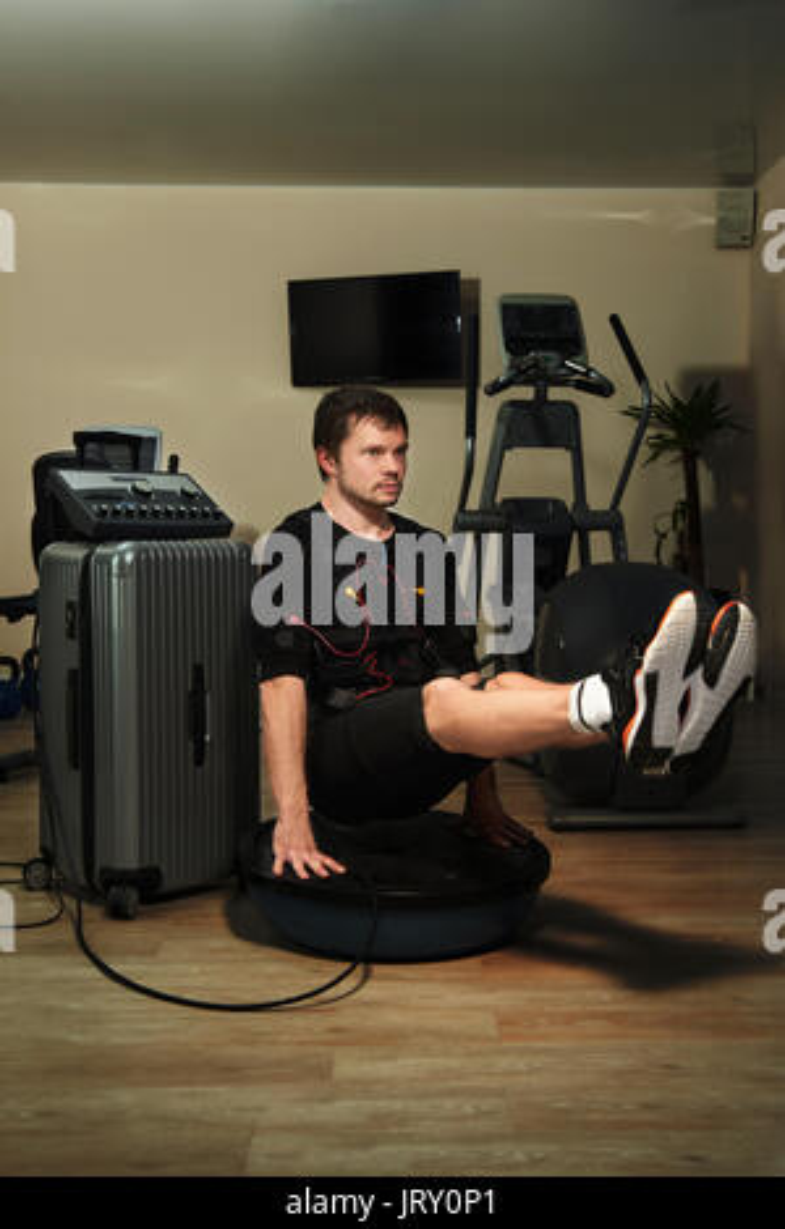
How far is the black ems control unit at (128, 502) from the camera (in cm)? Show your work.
Edges: (46, 512), (231, 519)
True size ≈ 36.9 cm
Size in pixels = √((231 - 46)² + (519 - 512)²) = 185 px
Focal length ≈ 1110 px
Distance = focal length × true size / size in pixels = 1110 × 36.9 / 185 = 221.4 cm
